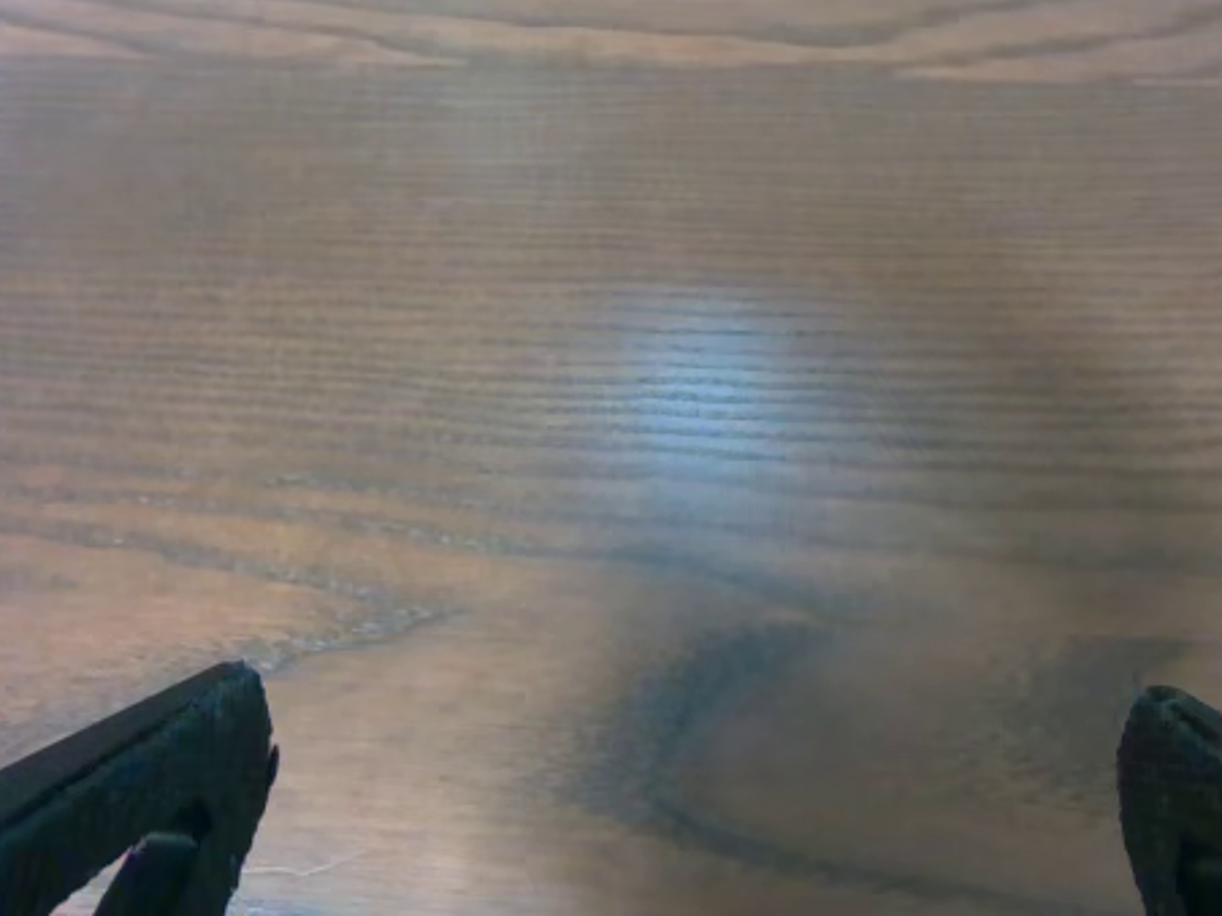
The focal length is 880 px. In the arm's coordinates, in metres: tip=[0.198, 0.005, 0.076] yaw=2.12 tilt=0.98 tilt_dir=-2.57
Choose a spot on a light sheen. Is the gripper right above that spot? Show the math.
Light sheen: pixel (727, 372)
Going straight down, the gripper lands at: (704, 842)
Error right in the picture: about 0.007 m
Error up in the picture: about 0.109 m
Picture right, in the arm's axes = (cos(yaw), sin(yaw)) = (cos(2.12), sin(2.12)) = (-0.522, 0.853)
Picture up, in the arm's axes = (-sin(yaw), cos(yaw)) = (-0.853, -0.522)
Move = error right * picture right + error up * picture up = 0.007 * (-0.522, 0.853) + 0.109 * (-0.853, -0.522) = (-0.097, -0.051) m
New position = tip + move = (0.198, 0.005) + (-0.097, -0.051) = (0.101, -0.046) m
Distance to move = sqrt((-0.097)^2 + (-0.051)^2) = 0.110 m
Lined up (within 0.02 m)? 0.110 >= 0.02, so no
